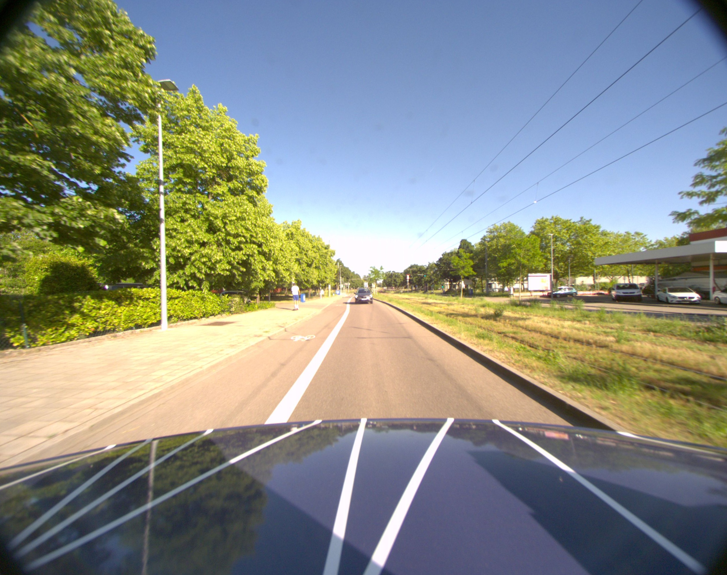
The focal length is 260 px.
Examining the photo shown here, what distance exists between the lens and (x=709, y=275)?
22.9 meters

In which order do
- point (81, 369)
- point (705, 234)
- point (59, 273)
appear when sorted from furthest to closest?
point (705, 234) → point (59, 273) → point (81, 369)

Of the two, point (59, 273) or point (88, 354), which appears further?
point (59, 273)

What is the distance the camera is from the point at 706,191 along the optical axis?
24.5 feet

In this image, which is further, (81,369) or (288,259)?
(288,259)

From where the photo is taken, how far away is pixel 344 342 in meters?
8.02

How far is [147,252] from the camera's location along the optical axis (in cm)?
1022

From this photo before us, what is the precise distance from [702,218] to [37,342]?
59.3 feet

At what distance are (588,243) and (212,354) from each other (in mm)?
53484

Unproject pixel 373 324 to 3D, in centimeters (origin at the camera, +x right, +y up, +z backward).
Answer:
(42, -159, -1107)

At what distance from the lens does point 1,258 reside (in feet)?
13.3

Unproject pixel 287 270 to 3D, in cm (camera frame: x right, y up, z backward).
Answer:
(-591, 132, -1988)

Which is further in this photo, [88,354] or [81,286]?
[81,286]

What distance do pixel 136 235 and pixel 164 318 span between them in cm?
408

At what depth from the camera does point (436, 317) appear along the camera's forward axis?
11.9 meters

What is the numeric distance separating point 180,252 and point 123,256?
195cm

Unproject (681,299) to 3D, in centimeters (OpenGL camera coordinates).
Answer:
(2697, -101, -2162)

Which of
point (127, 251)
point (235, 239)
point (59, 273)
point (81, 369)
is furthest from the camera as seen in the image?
point (59, 273)

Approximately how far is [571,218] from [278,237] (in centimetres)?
5007

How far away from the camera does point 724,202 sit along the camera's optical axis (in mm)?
7663

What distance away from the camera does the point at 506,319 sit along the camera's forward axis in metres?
12.0

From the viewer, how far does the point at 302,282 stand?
29.7 metres

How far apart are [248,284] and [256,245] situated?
9.68ft
